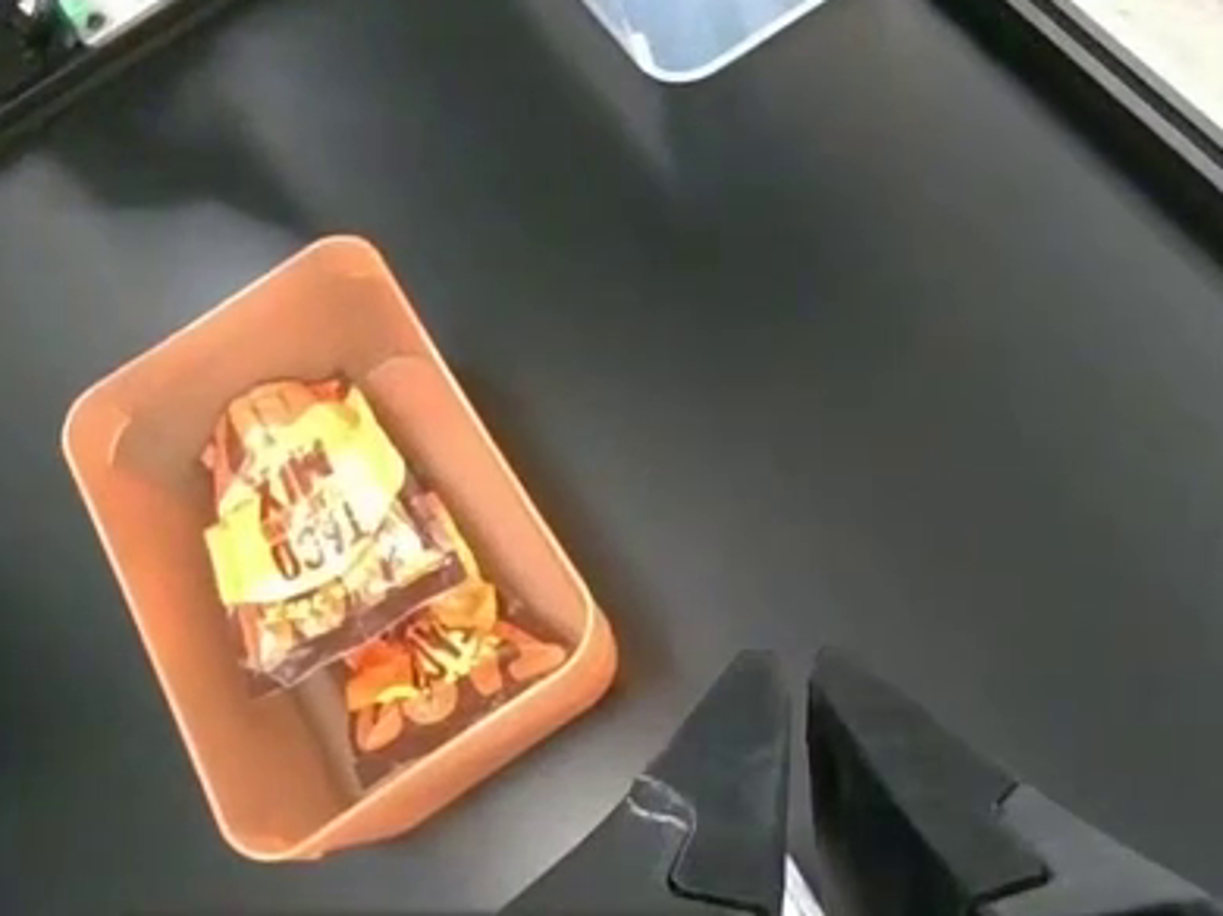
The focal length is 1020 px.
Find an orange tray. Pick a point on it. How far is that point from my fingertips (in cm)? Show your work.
Where the fingertips would meet: pixel (815, 705), depth ≈ 10.9 cm
Orange tray: pixel (321, 321), depth ≈ 38.1 cm
Forward = object depth − fingertip depth = 38.1 − 10.9 = 27.2 cm
Right of the fingertips ≈ -15.8 cm
Down from the fingertips ≈ -9.7 cm
Distance = √(forward² + right² + down²) = √(27.2² + (-15.8)² + (-9.7)²) = 32.9 cm
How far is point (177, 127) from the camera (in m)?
0.483
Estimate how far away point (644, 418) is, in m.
0.391
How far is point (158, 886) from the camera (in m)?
0.359
